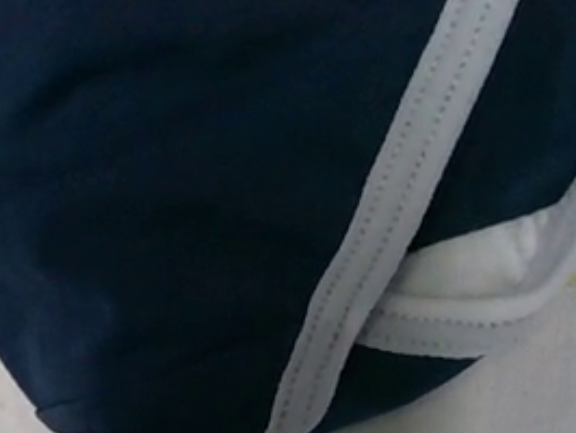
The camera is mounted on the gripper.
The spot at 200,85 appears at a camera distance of 123 mm.
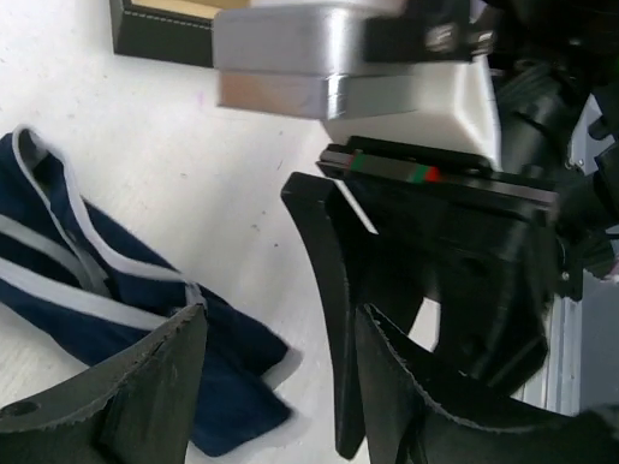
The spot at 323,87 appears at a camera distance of 97 mm.
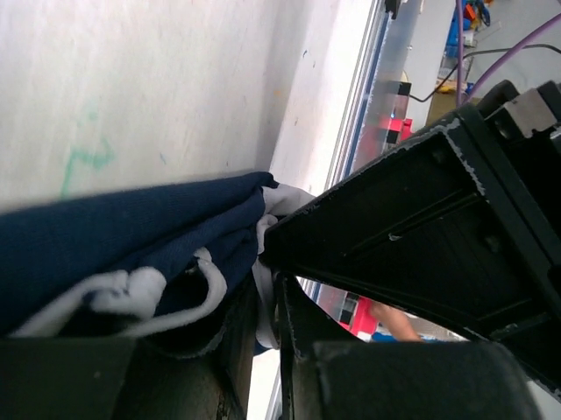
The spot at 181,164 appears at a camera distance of 86 mm.
